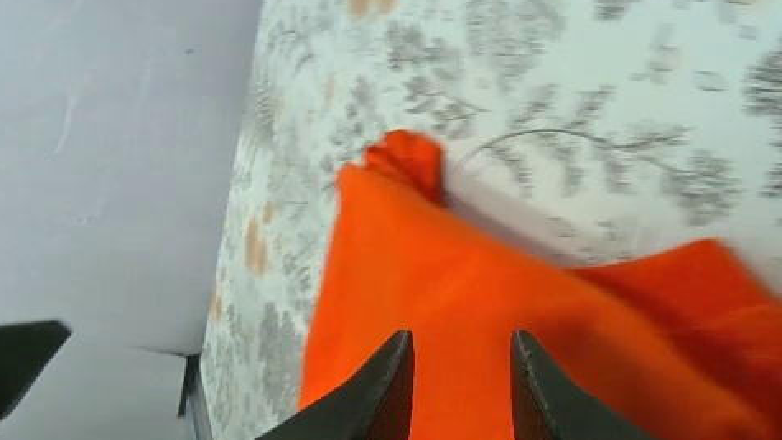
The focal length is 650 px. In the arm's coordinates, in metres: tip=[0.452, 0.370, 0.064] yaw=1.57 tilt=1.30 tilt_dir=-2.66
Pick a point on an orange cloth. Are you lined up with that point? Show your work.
Orange cloth: pixel (672, 337)
Where the gripper would land, going straight down: (579, 346)
Offset right in the picture ≈ 0.024 m
Offset up in the picture ≈ 0.002 m
Picture right, in the arm's axes = (cos(yaw), sin(yaw)) = (cos(1.57), sin(1.57)) = (0.001, 1.000)
Picture up, in the arm's axes = (-sin(yaw), cos(yaw)) = (-1.000, 0.001)
Move = offset right × picture right + offset up × picture up = 0.024 × (0.001, 1.000) + 0.002 × (-1.000, 0.001) = (-0.002, 0.024) m
New position = tip + move = (0.452, 0.370) + (-0.002, 0.024) = (0.450, 0.394) m
Length of the move = √((-0.002)² + 0.024²) = 0.024 m
Lined up (within 0.02 m)? 0.024 ≥ 0.02, so no
